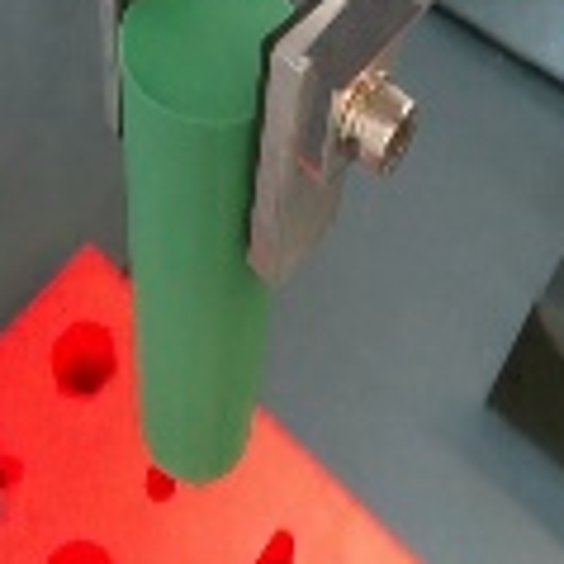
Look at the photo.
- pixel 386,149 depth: 11 cm
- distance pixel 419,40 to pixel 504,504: 30 cm
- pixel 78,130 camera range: 44 cm
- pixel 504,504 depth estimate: 43 cm
